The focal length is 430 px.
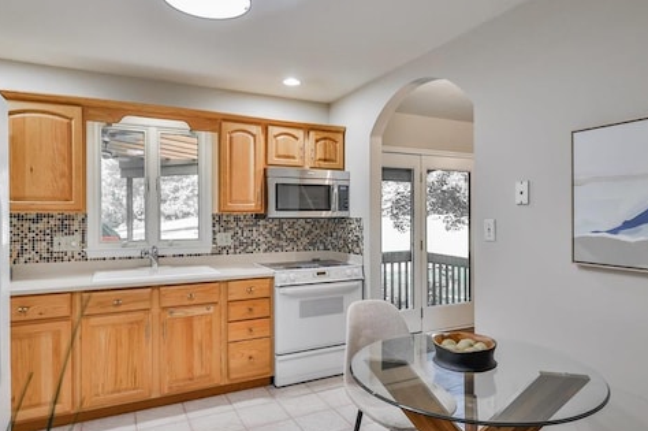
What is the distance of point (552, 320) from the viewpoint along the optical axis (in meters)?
2.09

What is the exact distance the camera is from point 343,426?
276cm

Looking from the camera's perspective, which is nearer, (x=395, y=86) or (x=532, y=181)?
(x=532, y=181)

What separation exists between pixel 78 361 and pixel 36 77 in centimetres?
205

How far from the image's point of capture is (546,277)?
213 centimetres

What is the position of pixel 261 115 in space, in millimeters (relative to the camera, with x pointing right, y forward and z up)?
(-571, 4031, 923)

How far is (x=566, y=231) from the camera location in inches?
80.1

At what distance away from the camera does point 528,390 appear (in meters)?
1.47

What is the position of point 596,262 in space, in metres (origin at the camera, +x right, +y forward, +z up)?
(1.21, 1.87, -0.21)

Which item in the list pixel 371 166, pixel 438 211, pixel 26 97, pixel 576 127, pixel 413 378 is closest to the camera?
pixel 413 378

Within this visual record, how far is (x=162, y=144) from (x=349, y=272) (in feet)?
6.09

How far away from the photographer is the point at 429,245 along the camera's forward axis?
15.3 ft

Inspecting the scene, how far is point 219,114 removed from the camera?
359 centimetres

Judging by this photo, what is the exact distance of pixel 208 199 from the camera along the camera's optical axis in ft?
12.2

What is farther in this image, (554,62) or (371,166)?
(371,166)

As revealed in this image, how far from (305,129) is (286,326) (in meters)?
1.72

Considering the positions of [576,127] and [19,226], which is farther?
[19,226]

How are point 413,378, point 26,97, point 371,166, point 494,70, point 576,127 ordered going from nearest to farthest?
point 413,378
point 576,127
point 494,70
point 26,97
point 371,166

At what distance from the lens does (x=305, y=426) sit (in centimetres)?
277

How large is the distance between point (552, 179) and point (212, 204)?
263 centimetres

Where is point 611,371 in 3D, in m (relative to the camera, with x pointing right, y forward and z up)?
(1.24, 1.83, -0.67)

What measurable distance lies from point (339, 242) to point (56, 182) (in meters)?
2.33

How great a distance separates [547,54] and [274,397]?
9.37 feet
